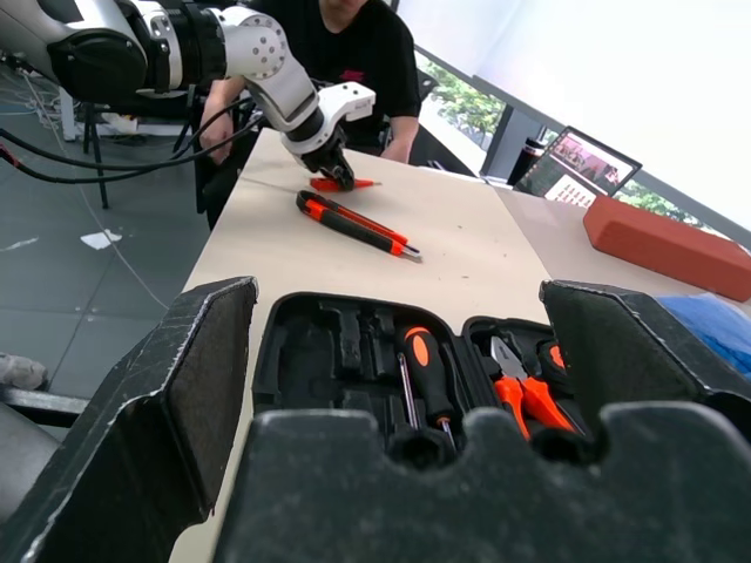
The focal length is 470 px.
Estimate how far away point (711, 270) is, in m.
0.619
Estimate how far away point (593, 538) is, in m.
0.040
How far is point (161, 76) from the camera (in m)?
0.356
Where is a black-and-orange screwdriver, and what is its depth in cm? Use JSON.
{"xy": [420, 345], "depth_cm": 33.9}
